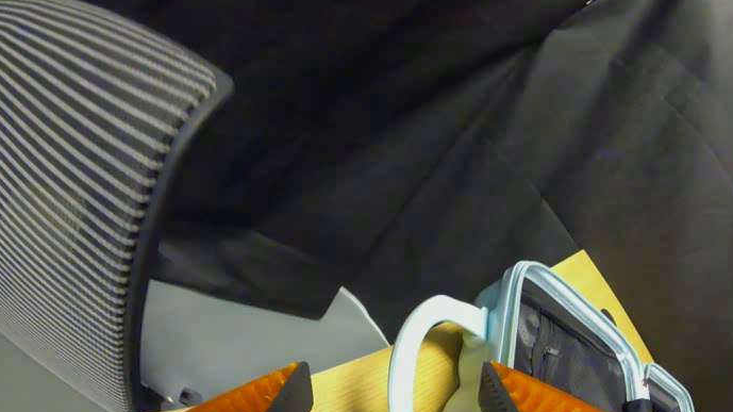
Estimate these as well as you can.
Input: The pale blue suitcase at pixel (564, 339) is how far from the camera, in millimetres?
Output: 239 mm, roughly.
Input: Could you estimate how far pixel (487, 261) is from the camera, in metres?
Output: Looks like 0.753 m.
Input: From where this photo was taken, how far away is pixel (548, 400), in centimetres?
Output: Roughly 8.8 cm.
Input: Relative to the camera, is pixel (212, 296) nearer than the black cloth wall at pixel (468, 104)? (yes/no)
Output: No.
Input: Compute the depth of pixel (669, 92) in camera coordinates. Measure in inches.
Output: 16.5 in.
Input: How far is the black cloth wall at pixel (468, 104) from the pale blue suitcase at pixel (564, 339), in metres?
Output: Estimated: 0.533 m.
